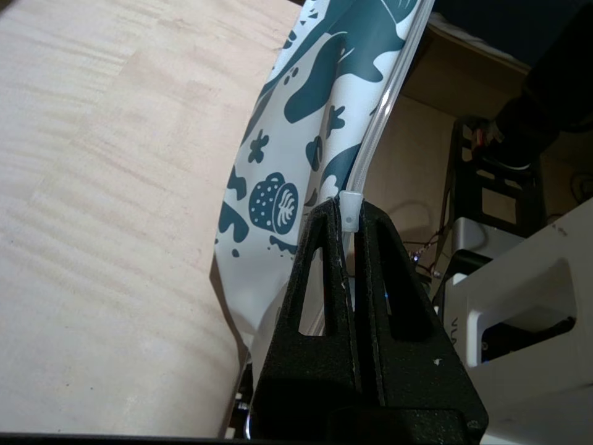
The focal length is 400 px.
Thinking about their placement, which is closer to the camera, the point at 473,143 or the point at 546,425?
the point at 546,425

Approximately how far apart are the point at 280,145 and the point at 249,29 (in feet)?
0.669

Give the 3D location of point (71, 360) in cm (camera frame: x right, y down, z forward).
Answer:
(-9.9, 6.1, 17.9)

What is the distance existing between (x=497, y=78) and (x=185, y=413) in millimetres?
1521

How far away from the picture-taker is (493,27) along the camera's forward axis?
48.28 inches

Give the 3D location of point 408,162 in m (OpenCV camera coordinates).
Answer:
(0.390, -0.209, 1.373)

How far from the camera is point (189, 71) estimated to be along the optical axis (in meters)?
0.286

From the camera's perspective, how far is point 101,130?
0.794ft

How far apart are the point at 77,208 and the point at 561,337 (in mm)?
340

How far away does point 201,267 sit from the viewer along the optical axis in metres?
0.218

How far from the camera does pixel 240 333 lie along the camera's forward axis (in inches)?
7.92

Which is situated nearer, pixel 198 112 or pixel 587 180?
pixel 198 112

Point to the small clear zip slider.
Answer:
(350, 211)

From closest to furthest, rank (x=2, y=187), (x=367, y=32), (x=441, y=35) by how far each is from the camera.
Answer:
(x=367, y=32), (x=2, y=187), (x=441, y=35)

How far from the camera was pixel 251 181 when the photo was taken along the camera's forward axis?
17.6 cm

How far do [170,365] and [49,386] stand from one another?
4.9 cm

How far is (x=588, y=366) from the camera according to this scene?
26.2 centimetres

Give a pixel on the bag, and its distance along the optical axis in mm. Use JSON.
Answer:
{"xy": [299, 124], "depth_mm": 163}

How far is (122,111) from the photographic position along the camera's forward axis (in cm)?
25.3
